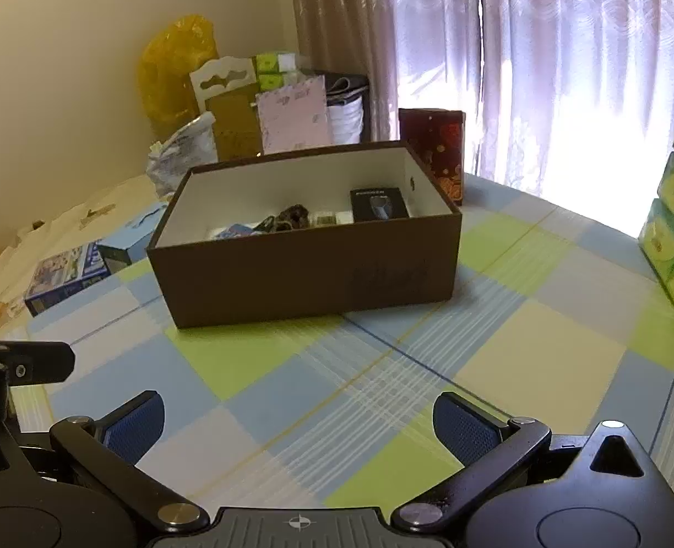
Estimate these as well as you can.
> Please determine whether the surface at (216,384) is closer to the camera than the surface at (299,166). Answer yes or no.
Yes.
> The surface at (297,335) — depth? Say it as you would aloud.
Four hundred forty-five millimetres.
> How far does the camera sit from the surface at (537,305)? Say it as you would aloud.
Four hundred fifty millimetres.
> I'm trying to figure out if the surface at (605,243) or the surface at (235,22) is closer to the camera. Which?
The surface at (605,243).
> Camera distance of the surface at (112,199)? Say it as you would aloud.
One thousand five hundred fourteen millimetres.
